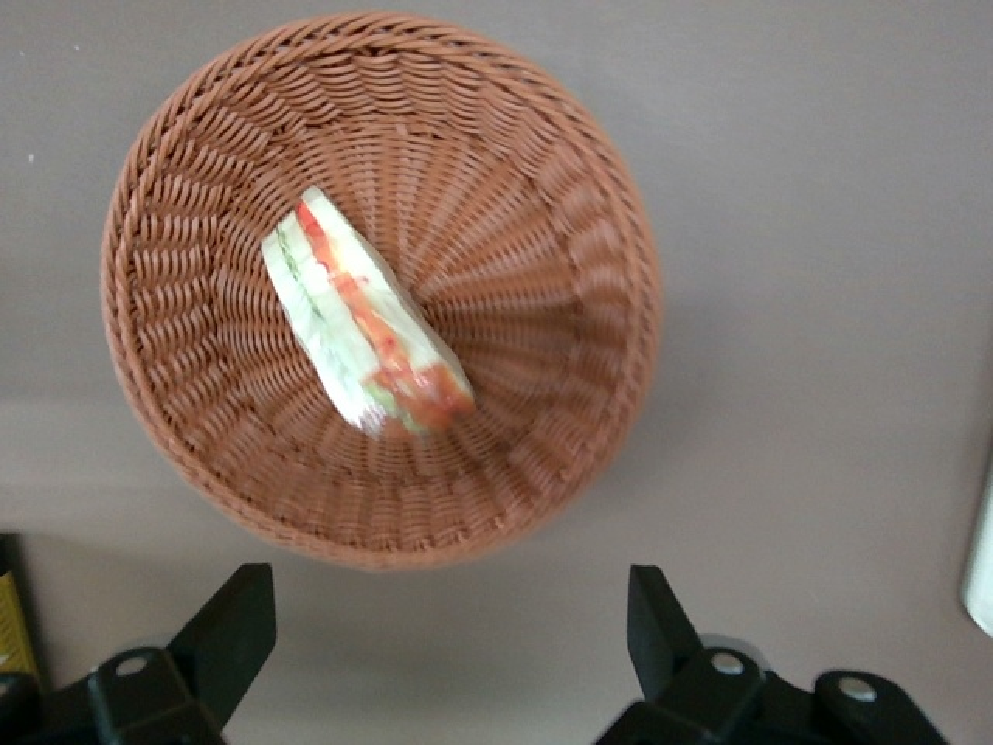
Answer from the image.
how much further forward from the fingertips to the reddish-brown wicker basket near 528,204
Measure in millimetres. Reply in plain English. Projected onto the approach axis, the distance from the fingertips to the reddish-brown wicker basket near 528,204 comes to 198 mm.
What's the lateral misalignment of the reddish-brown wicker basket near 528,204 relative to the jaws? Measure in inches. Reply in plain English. Laterally, the reddish-brown wicker basket near 528,204 lies away from the gripper tips by 1.1 in to the right.
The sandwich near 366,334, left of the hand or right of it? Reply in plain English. To center on the sandwich near 366,334, the arm must translate left.
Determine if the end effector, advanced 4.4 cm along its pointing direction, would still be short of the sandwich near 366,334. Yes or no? Yes.
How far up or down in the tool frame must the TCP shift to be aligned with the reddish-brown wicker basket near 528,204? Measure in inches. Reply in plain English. The up/down offset of the reddish-brown wicker basket near 528,204 from the tool axis, in the end effector's frame, is 4.8 in up.
